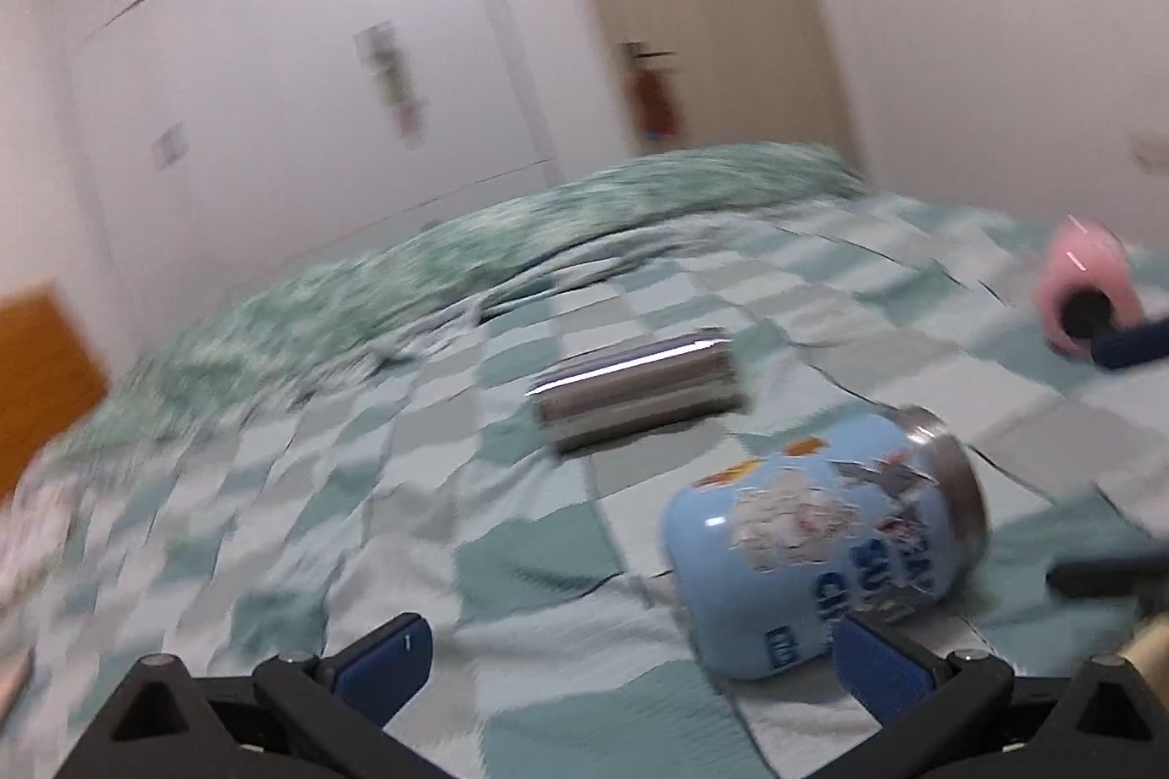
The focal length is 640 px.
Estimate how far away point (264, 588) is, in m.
0.41
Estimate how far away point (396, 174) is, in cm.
192.4
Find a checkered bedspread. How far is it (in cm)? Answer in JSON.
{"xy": [502, 575], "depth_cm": 35.4}
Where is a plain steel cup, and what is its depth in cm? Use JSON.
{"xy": [638, 393], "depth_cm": 46.0}
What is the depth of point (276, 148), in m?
1.77
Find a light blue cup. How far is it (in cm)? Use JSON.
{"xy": [816, 541], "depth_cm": 20.8}
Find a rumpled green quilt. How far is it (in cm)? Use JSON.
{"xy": [485, 253], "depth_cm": 102.9}
